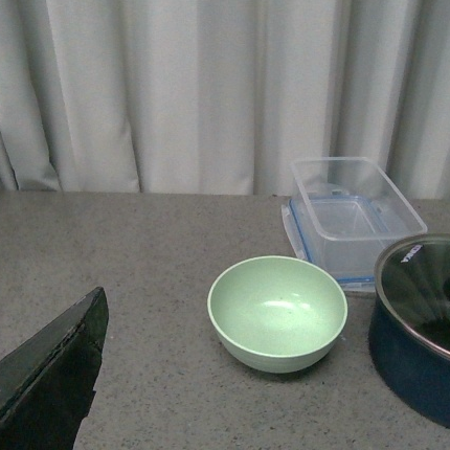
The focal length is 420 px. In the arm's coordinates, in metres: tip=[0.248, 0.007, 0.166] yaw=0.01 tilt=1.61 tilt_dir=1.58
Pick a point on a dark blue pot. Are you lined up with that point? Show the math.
Dark blue pot: at (409, 372)
Where the gripper would land if lowered vertically: below the image
Offset right in the image ~ 0.132 m
Offset up in the image ~ 0.168 m
Image right, in the arm's axes = (cos(yaw), sin(yaw)) = (cos(0.01), sin(0.01)) = (1.000, 0.010)
Image up, in the arm's axes = (-sin(yaw), cos(yaw)) = (-0.010, 1.000)
Move = offset right * image right + offset up * image up = 0.132 * (1.000, 0.010) + 0.168 * (-0.010, 1.000) = (0.130, 0.169) m
Goal = tip + move = (0.248, 0.007) + (0.130, 0.169) = (0.378, 0.176) m
Length of the move = sqrt(0.130**2 + 0.169**2) = 0.213 m
Lined up (within 0.02 m)? 0.213 >= 0.02, so no
